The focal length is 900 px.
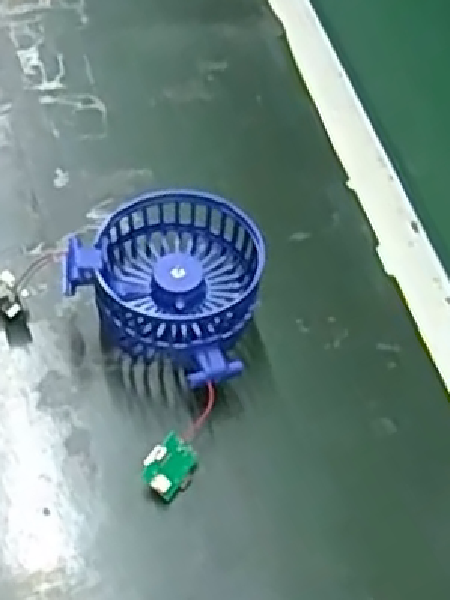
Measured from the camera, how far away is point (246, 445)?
47.7cm

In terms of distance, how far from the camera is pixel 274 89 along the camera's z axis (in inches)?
25.78

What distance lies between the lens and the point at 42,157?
0.586 meters

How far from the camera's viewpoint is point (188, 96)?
64.2cm

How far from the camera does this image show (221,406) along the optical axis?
48.7cm

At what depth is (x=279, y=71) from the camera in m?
0.669

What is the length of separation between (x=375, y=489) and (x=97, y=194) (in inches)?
9.96

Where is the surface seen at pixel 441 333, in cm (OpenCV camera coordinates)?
(12.6, 2.1, 53.8)

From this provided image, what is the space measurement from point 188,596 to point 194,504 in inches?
1.96

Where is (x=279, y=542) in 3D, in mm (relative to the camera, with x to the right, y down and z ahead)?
(27, 122, 446)

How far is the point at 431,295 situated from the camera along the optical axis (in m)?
0.555

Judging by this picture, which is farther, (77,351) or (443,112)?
(443,112)

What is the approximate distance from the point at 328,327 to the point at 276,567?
0.150m

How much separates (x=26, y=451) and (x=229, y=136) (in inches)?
10.69

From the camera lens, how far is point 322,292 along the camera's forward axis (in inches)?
21.36

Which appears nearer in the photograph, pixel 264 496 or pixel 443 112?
pixel 264 496

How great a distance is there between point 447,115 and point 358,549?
1.597 ft

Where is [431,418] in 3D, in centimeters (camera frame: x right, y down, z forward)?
(11.3, 6.6, 50.1)

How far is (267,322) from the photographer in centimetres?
52.2

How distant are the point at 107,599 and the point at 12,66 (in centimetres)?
38.6
